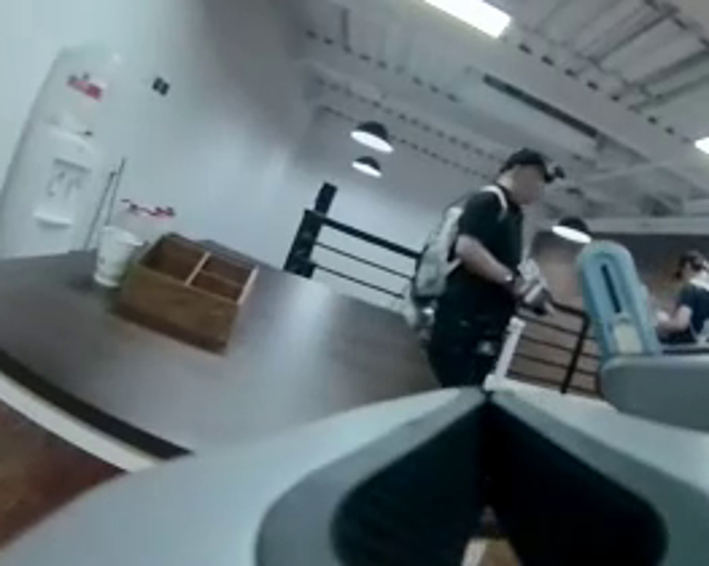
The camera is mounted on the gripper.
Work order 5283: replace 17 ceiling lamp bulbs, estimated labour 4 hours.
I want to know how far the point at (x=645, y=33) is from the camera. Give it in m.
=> Roughly 1.96 metres.
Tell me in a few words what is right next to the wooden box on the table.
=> A white cup
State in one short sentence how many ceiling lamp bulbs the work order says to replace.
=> The work order says to replace 17 bulbs.
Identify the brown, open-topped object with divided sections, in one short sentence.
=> It is a wooden box with compartments.
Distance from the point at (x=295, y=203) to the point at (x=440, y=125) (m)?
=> Around 2.01 metres.
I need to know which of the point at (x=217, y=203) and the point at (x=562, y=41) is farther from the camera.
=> It's the point at (x=217, y=203).
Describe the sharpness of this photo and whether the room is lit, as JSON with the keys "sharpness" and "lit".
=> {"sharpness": "blurry", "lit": true}
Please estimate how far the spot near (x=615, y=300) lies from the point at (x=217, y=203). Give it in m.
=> Approximately 4.87 metres.
